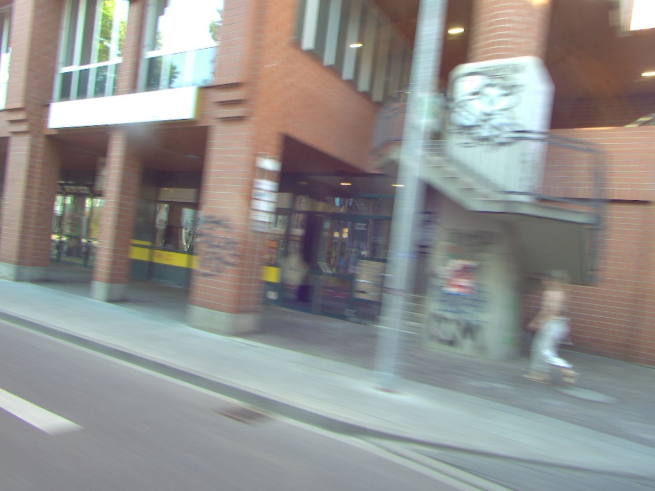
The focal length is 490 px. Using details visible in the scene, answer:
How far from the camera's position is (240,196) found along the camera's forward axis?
27.7ft

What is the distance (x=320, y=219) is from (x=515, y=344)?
6.88 m

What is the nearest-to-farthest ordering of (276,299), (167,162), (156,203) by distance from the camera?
(276,299) → (167,162) → (156,203)

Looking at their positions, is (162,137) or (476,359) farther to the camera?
(162,137)

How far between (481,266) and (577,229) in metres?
1.70

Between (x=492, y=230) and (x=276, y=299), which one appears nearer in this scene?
(x=492, y=230)

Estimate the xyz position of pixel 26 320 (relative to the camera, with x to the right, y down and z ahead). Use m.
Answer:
(-4.89, 1.18, 8.07)

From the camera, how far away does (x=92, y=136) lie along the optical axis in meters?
11.9

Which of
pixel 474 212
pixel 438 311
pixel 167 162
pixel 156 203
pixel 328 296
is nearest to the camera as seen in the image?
pixel 474 212

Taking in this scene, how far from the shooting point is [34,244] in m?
12.8

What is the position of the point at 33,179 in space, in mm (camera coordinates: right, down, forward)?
(-7418, -1596, 12760)

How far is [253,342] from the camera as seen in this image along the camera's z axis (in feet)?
26.9

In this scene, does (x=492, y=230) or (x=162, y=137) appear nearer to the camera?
(x=492, y=230)

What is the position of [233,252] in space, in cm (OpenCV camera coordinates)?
(-161, 12, 843)

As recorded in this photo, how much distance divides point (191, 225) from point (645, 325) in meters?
14.0

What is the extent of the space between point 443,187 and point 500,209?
1008mm

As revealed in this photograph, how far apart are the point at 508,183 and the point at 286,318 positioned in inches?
227

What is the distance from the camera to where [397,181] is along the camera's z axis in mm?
12238

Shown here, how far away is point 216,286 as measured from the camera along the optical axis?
337 inches

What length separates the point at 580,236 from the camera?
773 cm

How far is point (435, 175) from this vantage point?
26.2ft

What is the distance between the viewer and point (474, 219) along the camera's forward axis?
8.78m

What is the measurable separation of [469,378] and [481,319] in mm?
1819
